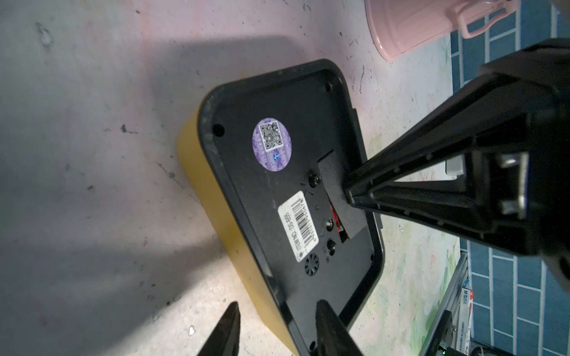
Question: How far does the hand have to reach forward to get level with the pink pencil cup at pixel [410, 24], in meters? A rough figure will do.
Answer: Looks like 0.18 m.

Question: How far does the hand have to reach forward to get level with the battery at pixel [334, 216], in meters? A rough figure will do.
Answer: Looks like 0.04 m.

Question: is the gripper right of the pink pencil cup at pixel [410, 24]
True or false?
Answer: false

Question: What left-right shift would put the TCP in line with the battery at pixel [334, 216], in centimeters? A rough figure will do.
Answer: For the battery at pixel [334, 216]: 3 cm to the right.

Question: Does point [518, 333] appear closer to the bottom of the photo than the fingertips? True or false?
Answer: True.

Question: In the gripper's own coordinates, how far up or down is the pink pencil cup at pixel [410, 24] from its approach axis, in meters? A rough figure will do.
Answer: The up/down move of the end effector in its own frame that lines it up with the pink pencil cup at pixel [410, 24] is 0.13 m up.

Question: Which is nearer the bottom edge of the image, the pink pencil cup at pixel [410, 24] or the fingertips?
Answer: The fingertips are nearer the bottom of the image than the pink pencil cup at pixel [410, 24].

